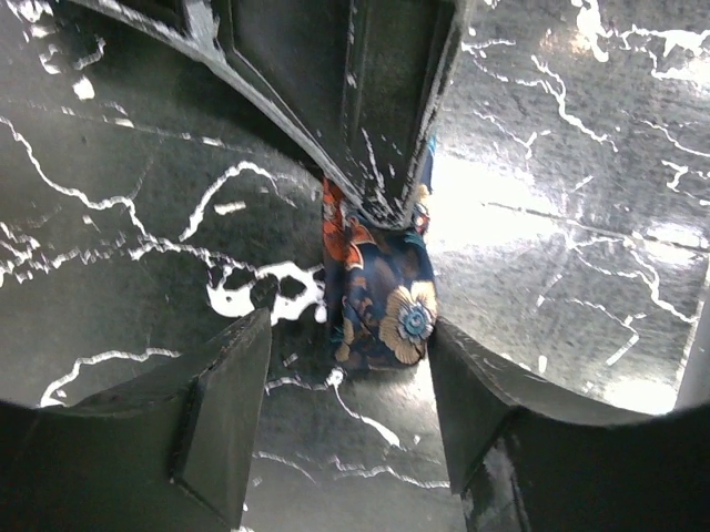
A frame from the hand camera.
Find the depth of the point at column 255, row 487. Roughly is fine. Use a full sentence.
Relative to the camera, the point at column 255, row 487 sits at a depth of 18 cm.
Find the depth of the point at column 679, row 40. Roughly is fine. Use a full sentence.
Relative to the camera, the point at column 679, row 40 sits at a depth of 17 cm.
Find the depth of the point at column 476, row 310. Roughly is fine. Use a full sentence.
Relative to the camera, the point at column 476, row 310 sits at a depth of 17 cm.
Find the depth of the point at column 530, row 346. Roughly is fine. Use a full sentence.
Relative to the camera, the point at column 530, row 346 sits at a depth of 18 cm.
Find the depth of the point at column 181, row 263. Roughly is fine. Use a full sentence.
Relative to the camera, the point at column 181, row 263 sits at a depth of 16 cm.
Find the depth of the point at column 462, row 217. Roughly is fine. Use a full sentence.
Relative to the camera, the point at column 462, row 217 sits at a depth of 17 cm.
